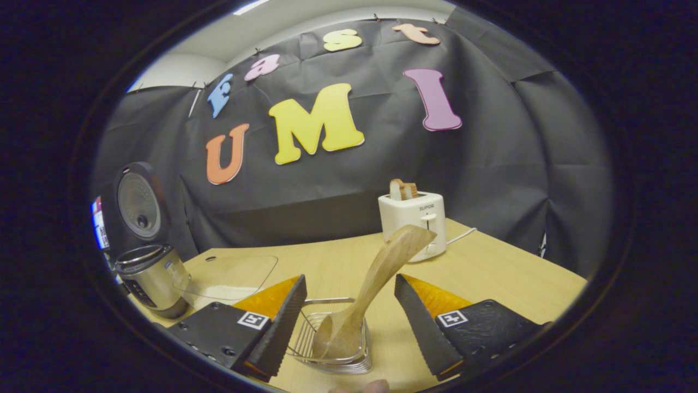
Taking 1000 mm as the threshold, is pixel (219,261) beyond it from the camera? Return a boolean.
False

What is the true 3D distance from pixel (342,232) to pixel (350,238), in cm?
3.8 cm.

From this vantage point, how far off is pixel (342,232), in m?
0.662 m.

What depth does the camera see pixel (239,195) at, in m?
0.671 m.

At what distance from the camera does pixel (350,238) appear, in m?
0.656 m.

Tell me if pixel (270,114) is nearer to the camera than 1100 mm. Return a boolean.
True

